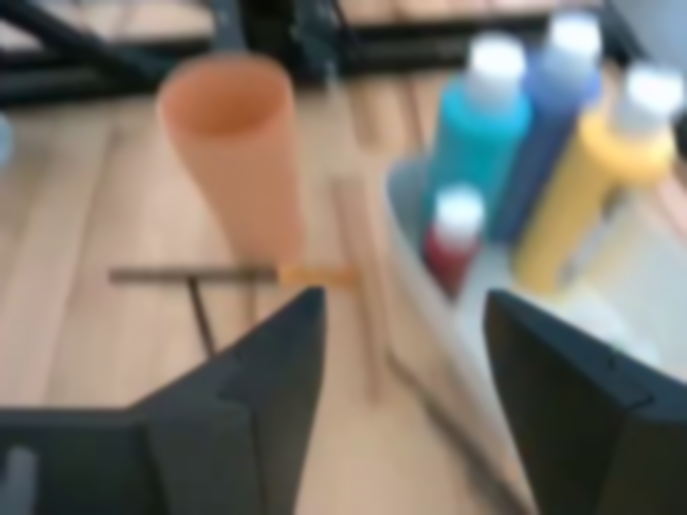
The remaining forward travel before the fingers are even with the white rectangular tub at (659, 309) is 170 mm.
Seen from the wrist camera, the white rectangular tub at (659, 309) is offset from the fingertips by 175 mm right.
